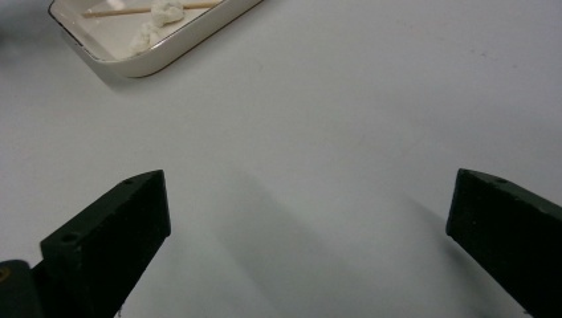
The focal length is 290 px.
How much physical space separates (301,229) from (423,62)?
4.26 inches

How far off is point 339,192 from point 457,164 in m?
0.05

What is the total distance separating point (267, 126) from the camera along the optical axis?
0.14 m

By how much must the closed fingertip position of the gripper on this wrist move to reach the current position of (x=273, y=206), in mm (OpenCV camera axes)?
(-12, 13, 5)

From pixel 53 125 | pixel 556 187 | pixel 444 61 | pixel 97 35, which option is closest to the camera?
pixel 556 187

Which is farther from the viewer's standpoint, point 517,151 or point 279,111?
point 279,111

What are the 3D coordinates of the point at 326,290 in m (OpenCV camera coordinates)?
(0.016, 0.044, 0.097)

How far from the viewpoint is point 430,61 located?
0.485 ft

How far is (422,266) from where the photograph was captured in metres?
0.10

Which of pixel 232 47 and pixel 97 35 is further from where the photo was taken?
pixel 97 35

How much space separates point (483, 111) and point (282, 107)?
0.09 m

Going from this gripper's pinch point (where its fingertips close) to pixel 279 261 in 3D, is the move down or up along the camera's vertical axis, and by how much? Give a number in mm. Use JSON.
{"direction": "down", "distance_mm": 31}

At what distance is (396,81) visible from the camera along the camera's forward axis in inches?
5.67

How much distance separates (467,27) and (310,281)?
0.521ft

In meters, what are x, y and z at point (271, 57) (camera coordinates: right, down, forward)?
(-0.006, -0.061, 0.173)

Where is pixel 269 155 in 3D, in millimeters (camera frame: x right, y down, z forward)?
(-5, -1, 132)

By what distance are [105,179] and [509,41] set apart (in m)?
0.21

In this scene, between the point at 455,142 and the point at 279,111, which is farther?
the point at 279,111

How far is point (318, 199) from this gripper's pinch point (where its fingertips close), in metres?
0.01

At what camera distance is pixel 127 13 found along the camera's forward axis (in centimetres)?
23.5

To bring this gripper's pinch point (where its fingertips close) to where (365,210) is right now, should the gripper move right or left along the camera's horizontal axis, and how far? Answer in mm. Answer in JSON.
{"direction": "right", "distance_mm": 23}

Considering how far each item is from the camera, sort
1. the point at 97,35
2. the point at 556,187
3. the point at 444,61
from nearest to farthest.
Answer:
the point at 556,187
the point at 444,61
the point at 97,35

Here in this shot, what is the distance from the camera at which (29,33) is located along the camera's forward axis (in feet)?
0.82

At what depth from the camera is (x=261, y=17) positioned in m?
0.20

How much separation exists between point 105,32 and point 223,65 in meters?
0.12

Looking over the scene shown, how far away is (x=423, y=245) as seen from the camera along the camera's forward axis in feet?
0.33

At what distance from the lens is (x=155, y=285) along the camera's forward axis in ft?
0.35
